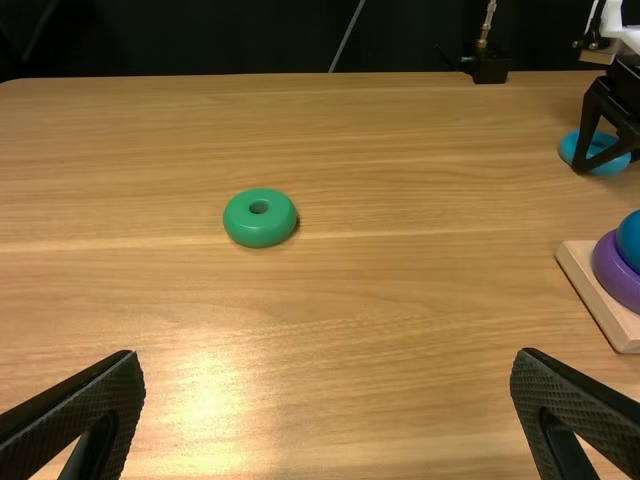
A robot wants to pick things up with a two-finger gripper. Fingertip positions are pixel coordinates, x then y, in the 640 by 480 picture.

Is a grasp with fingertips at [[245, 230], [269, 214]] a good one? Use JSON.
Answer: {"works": false, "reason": "too_narrow"}

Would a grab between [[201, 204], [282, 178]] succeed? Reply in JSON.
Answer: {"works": false, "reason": "misses"}

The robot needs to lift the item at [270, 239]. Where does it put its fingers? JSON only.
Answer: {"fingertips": [[211, 229], [309, 217]]}

